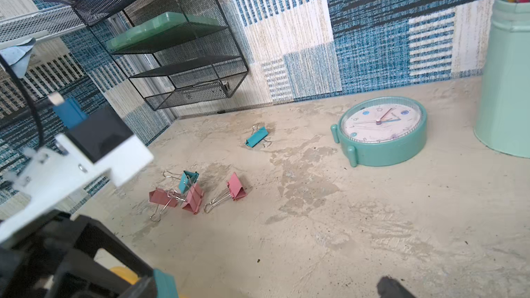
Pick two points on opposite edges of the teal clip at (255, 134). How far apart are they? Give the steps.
Physical span ≈ 5.7 cm
Edge pixels: (245, 144), (264, 127)
Span in the image = √((264 - 245)² + (144 - 127)²) = 25 px
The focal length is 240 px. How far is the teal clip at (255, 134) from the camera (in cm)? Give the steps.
Depth = focal length × physical span / span in the image = 240 × 5.7 / 25 = 54.7 cm
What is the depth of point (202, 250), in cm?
35.5
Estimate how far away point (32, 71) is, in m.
0.598
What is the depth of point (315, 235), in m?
0.303
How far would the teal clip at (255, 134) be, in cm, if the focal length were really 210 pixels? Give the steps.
Depth = focal length × physical span / span in the image = 210 × 5.7 / 25 = 47.9 cm
